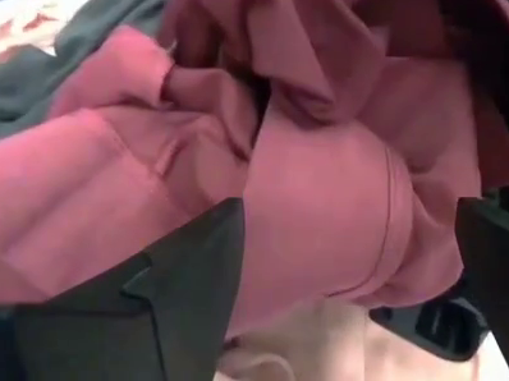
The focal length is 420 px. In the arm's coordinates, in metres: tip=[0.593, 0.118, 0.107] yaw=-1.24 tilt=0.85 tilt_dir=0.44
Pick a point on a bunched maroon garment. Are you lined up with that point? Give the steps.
Bunched maroon garment: at (326, 138)
Spot straight below the gripper: (352, 222)
Error right in the picture ~ -0.006 m
Error up in the picture ~ 0.024 m
Picture right, in the arm's axes = (cos(yaw), sin(yaw)) = (cos(-1.24), sin(-1.24)) = (0.325, -0.946)
Picture up, in the arm's axes = (-sin(yaw), cos(yaw)) = (0.946, 0.325)
Move = error right * picture right + error up * picture up = -0.006 * (0.325, -0.946) + 0.024 * (0.946, 0.325) = (0.021, 0.013) m
New position = tip + move = (0.593, 0.118) + (0.021, 0.013) = (0.614, 0.131) m
Distance to move = sqrt(0.021**2 + 0.013**2) = 0.025 m
Lined up (within 0.02 m)? 0.025 >= 0.02, so no
